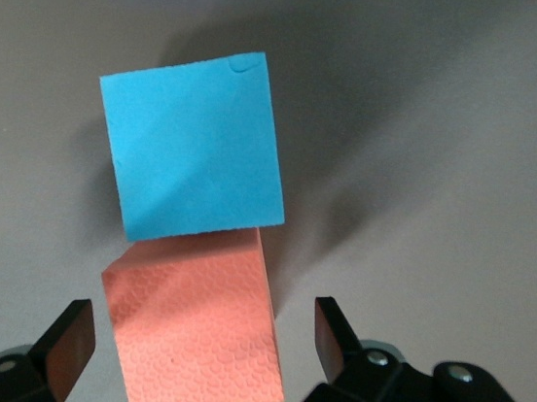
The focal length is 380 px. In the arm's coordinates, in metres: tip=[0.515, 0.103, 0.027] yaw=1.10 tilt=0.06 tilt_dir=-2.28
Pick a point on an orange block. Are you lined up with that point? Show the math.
Orange block: at (194, 318)
Where the gripper would land: (205, 307)
Gap right in the picture ≈ 0.000 m
Gap up in the picture ≈ 0.009 m, ignoring height (the point only appears below the landing spot because of the viewpoint)
Picture right, in the arm's axes = (cos(yaw), sin(yaw)) = (cos(1.10), sin(1.10)) = (0.454, 0.891)
Picture up, in the arm's axes = (-sin(yaw), cos(yaw)) = (-0.891, 0.454)
Move = gap right * picture right + gap up * picture up = 0.000 * (0.454, 0.891) + 0.009 * (-0.891, 0.454) = (-0.008, 0.004) m
New position = tip + move = (0.515, 0.103) + (-0.008, 0.004) = (0.507, 0.107) m
Distance to move = sqrt((-0.008)^2 + 0.004^2) = 0.009 m
Lined up (within 0.02 m)? 0.009 < 0.02, so yes
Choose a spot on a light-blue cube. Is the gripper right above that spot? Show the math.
Light-blue cube: at (194, 154)
Where the gripper would land: (205, 307)
Gap right in the picture ≈ 0.001 m
Gap up in the picture ≈ 0.069 m
Picture right, in the arm's axes = (cos(yaw), sin(yaw)) = (cos(1.10), sin(1.10)) = (0.454, 0.891)
Picture up, in the arm's axes = (-sin(yaw), cos(yaw)) = (-0.891, 0.454)
Move = gap right * picture right + gap up * picture up = 0.001 * (0.454, 0.891) + 0.069 * (-0.891, 0.454) = (-0.061, 0.032) m
New position = tip + move = (0.515, 0.103) + (-0.061, 0.032) = (0.454, 0.135) m
Distance to move = sqrt((-0.061)^2 + 0.032^2) = 0.069 m
Lined up (within 0.02 m)? 0.069 >= 0.02, so no
